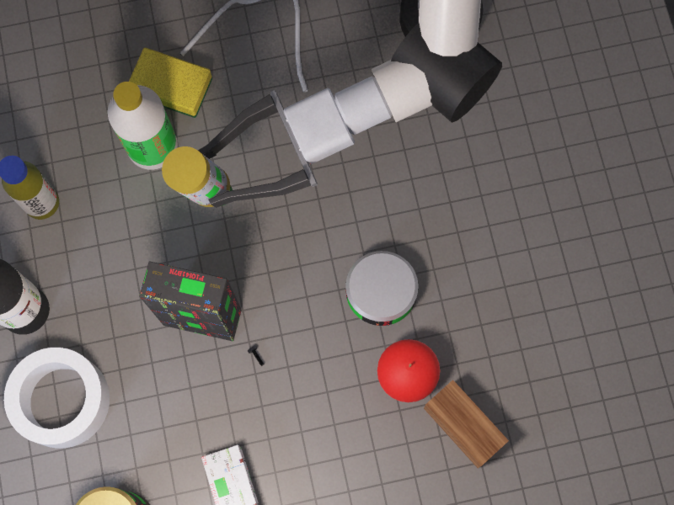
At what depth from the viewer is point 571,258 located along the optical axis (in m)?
1.391

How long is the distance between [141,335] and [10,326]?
0.150 m

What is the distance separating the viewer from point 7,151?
1.436 m

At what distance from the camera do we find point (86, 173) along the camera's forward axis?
142.7cm

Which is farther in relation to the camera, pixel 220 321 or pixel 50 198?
pixel 50 198

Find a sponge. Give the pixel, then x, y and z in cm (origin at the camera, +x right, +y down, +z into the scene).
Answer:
(173, 81), at (-20.2, -21.2, 142.7)

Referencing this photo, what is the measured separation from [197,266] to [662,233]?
0.564 m

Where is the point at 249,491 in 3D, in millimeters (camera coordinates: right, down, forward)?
(-97, 267, 1289)

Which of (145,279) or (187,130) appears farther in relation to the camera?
(187,130)

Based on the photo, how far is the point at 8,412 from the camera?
4.285 feet

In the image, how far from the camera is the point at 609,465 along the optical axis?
132.9cm

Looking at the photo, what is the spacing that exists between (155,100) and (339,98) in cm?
25.3

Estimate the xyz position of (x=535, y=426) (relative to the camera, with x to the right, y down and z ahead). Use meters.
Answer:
(0.230, 0.202, 1.342)

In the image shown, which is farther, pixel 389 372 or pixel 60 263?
pixel 60 263

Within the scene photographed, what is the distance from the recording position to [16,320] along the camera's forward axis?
4.287ft

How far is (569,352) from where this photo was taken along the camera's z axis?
1.363 meters

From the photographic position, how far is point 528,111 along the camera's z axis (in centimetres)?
144.0

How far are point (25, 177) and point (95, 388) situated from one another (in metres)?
0.252
